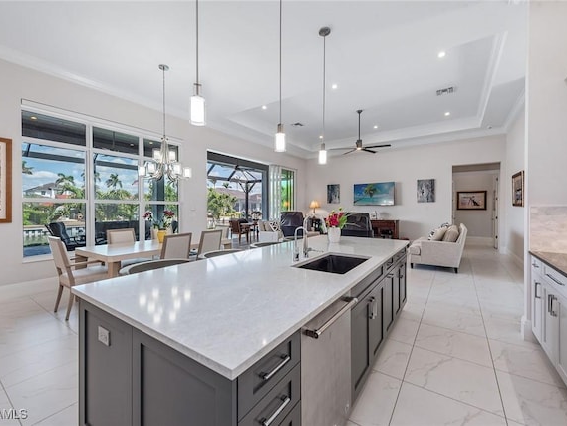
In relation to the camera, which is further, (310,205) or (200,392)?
(310,205)

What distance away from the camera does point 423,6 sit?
8.75 ft

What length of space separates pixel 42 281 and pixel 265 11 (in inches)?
181

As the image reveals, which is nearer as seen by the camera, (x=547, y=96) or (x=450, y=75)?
(x=547, y=96)

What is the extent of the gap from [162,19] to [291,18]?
4.56ft

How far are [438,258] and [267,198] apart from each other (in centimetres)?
538

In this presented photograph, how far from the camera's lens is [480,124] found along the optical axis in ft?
21.2

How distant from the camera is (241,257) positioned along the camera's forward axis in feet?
7.17

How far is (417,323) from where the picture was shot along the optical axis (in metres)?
2.87

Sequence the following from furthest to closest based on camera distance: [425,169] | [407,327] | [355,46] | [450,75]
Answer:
[425,169]
[450,75]
[355,46]
[407,327]

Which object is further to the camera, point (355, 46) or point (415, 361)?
point (355, 46)

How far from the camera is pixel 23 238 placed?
11.7 ft

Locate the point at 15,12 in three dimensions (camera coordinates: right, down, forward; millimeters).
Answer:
(-2841, -2120, 2714)

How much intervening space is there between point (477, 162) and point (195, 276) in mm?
8281

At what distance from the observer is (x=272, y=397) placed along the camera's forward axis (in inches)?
34.7

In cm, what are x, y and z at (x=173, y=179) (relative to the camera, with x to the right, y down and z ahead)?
(-181, -56, 429)

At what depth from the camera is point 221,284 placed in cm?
145

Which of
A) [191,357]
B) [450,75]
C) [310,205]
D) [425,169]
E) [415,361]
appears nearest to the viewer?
[191,357]

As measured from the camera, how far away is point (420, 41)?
3218 millimetres

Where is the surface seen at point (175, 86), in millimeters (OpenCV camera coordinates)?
(-1806, -2116, 4357)

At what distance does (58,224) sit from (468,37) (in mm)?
6091

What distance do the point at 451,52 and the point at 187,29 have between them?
3491 millimetres

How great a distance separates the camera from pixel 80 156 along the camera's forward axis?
4.23 m
